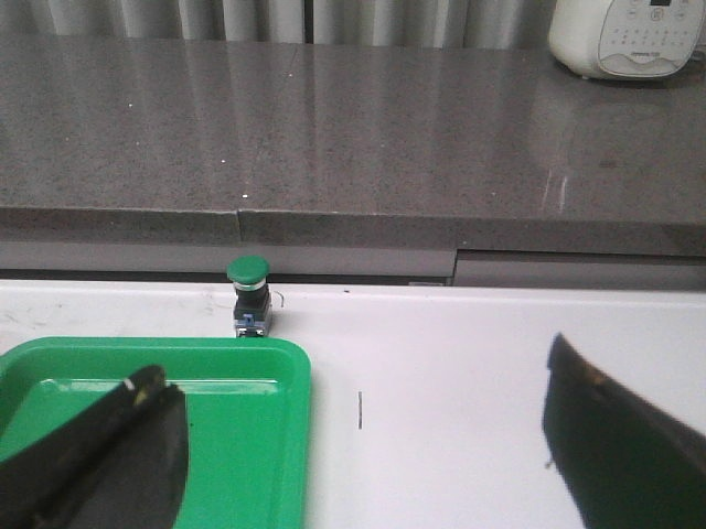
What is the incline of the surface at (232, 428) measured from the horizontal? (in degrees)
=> About 2°.
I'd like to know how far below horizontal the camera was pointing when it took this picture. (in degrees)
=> About 37°.
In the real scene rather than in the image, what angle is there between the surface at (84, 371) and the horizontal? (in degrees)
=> About 69°.
